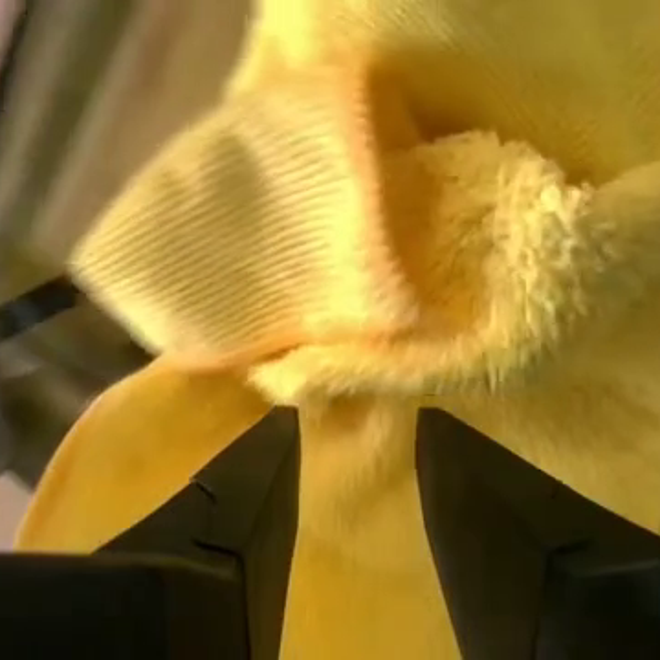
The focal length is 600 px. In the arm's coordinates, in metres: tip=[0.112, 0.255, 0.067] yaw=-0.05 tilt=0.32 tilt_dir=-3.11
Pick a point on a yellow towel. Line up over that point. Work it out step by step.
Yellow towel: pixel (512, 209)
Where the gripper would land: (381, 402)
Offset right in the image ≈ 0.022 m
Offset up in the image ≈ 0.039 m
Image right, in the arm's axes = (cos(yaw), sin(yaw)) = (cos(-0.05), sin(-0.05)) = (0.999, -0.050)
Image up, in the arm's axes = (-sin(yaw), cos(yaw)) = (0.050, 0.999)
Move = offset right · image right + offset up · image up = 0.022 · (0.999, -0.050) + 0.039 · (0.050, 0.999) = (0.024, 0.038) m
Goal = tip + move = (0.112, 0.255) + (0.024, 0.038) = (0.136, 0.293) m
Distance to move = √(0.024² + 0.038²) = 0.045 m
Lined up before the move (within 0.02 m)? 0.045 ≥ 0.02, so no
